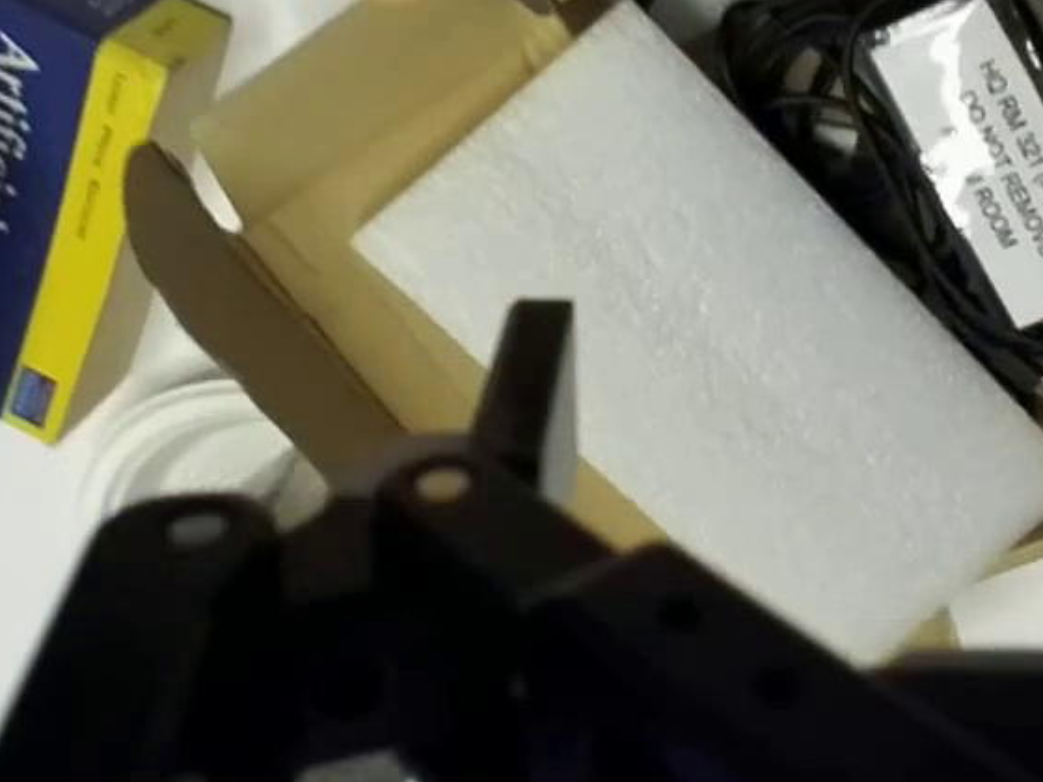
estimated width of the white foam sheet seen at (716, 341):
4 inches
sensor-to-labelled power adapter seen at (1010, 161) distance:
16 inches
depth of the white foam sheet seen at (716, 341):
17 inches
